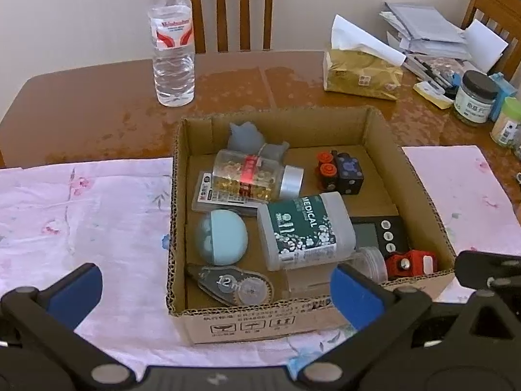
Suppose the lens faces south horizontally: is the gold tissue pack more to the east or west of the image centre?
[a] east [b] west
b
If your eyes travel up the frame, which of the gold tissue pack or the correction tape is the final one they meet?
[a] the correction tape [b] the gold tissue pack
b
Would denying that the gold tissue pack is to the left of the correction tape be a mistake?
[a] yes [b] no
b
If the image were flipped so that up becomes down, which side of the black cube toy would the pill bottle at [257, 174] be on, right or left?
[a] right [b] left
b
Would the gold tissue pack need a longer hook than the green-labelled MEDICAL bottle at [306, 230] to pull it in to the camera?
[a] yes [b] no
a
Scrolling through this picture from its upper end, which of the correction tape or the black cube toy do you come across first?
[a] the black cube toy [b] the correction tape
a
